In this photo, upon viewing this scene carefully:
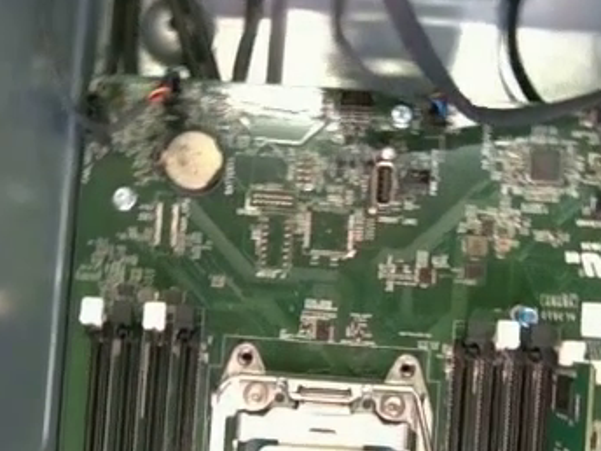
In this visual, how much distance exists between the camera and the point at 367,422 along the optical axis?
0.751 ft

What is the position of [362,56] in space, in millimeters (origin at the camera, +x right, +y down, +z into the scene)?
(23, -63, 268)

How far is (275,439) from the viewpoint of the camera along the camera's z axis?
22.9 cm

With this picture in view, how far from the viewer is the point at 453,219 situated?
246 mm

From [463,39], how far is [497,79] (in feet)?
0.065

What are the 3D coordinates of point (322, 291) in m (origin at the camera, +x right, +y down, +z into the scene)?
(0.008, 0.023, 0.242)

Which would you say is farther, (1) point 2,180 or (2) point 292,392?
(2) point 292,392

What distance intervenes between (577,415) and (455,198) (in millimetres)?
83

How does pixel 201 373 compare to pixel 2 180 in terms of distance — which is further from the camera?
pixel 201 373

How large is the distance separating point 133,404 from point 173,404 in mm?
14

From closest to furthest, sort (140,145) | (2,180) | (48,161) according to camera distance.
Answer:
(2,180)
(48,161)
(140,145)

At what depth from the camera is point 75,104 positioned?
24.1cm

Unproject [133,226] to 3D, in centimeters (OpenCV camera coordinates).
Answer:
(-5.9, 0.1, 24.4)

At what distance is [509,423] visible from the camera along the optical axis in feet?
0.763

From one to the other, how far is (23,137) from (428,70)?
0.120m

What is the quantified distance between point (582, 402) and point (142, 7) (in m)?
0.210

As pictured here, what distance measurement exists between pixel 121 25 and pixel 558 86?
0.544 ft

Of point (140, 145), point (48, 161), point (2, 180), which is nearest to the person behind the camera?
point (2, 180)

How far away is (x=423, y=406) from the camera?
23.4cm

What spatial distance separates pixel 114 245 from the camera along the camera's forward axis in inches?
9.58

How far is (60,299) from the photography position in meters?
0.233

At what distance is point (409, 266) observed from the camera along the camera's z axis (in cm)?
24.3
